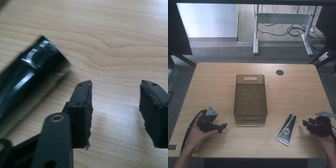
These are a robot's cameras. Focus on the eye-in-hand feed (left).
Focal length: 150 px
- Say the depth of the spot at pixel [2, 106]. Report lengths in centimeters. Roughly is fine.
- 12 cm
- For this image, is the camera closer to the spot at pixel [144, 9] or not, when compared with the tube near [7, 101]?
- nope
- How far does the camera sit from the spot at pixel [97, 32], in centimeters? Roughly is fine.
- 17 cm
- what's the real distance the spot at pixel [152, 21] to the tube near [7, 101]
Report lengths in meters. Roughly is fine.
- 0.16 m
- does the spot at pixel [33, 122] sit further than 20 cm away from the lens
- nope
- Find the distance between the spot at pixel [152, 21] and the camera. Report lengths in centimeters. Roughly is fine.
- 16 cm
